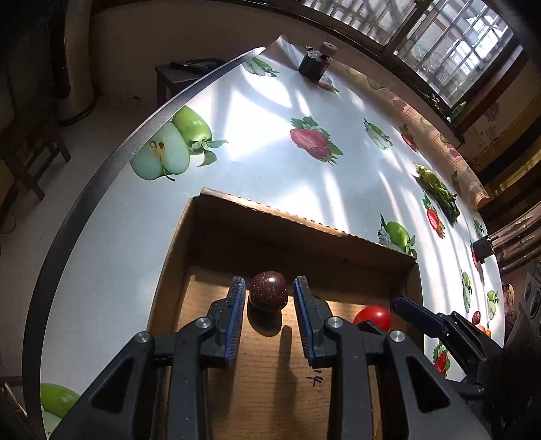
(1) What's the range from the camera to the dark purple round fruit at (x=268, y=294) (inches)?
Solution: 4.7 in.
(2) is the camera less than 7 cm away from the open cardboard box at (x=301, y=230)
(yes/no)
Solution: No.
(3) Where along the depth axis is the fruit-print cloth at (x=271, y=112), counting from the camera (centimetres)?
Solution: 24.1 cm.
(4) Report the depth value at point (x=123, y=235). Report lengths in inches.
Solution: 4.3 in.
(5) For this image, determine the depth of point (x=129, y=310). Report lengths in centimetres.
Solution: 10.0 cm.
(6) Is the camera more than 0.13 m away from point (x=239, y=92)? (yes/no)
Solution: Yes.
